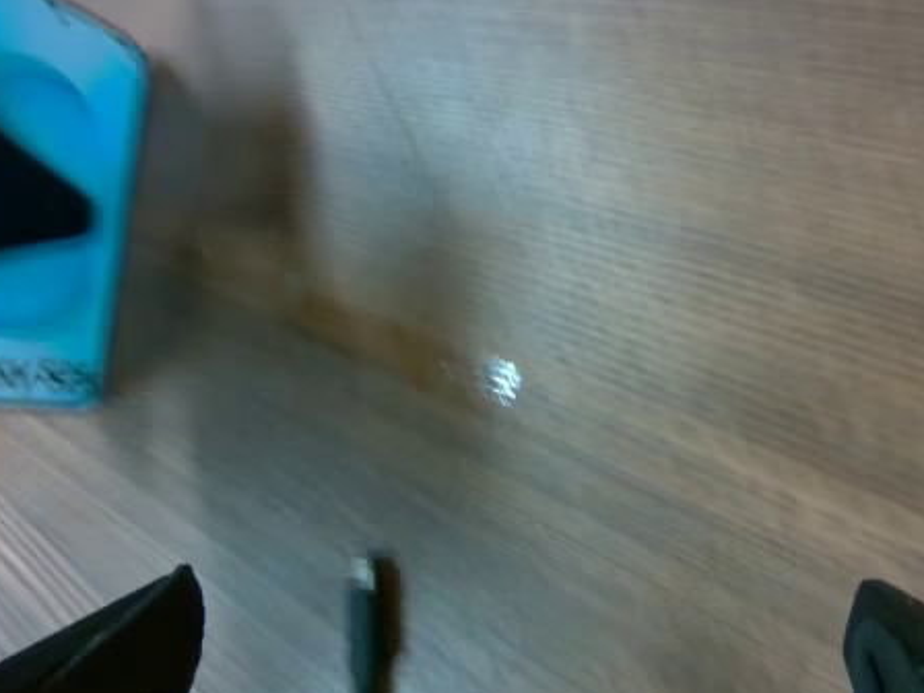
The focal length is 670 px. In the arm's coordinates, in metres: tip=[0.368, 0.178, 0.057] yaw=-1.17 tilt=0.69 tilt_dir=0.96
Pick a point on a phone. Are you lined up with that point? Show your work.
Phone: pixel (7, 265)
Where the gripper would land if it went straight down: (645, 550)
Error right in the picture ≈ -0.202 m
Error up in the picture ≈ 0.084 m
Picture right, in the arm's axes = (cos(yaw), sin(yaw)) = (cos(-1.17), sin(-1.17)) = (0.390, -0.921)
Picture up, in the arm's axes = (-sin(yaw), cos(yaw)) = (0.921, 0.390)
Move = error right × picture right + error up × picture up = -0.202 × (0.390, -0.921) + 0.084 × (0.921, 0.390) = (-0.001, 0.219) m
New position = tip + move = (0.368, 0.178) + (-0.001, 0.219) = (0.367, 0.397) m
Length of the move = √((-0.001)² + 0.219²) = 0.219 m
Lined up (within 0.02 m)? 0.219 ≥ 0.02, so no
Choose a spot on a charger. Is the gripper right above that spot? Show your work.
Charger: pixel (368, 613)
Where the gripper would land if it went straight down: (645, 550)
Error right in the picture ≈ -0.080 m
Error up in the picture ≈ -0.022 m
Picture right, in the arm's axes = (cos(yaw), sin(yaw)) = (cos(-1.17), sin(-1.17)) = (0.390, -0.921)
Picture up, in the arm's axes = (-sin(yaw), cos(yaw)) = (0.921, 0.390)
Move = error right × picture right + error up × picture up = -0.080 × (0.390, -0.921) + (-0.022) × (0.921, 0.390) = (-0.051, 0.065) m
New position = tip + move = (0.368, 0.178) + (-0.051, 0.065) = (0.317, 0.243) m
Length of the move = √((-0.051)² + 0.065²) = 0.083 m
Lined up (within 0.02 m)? 0.083 ≥ 0.02, so no
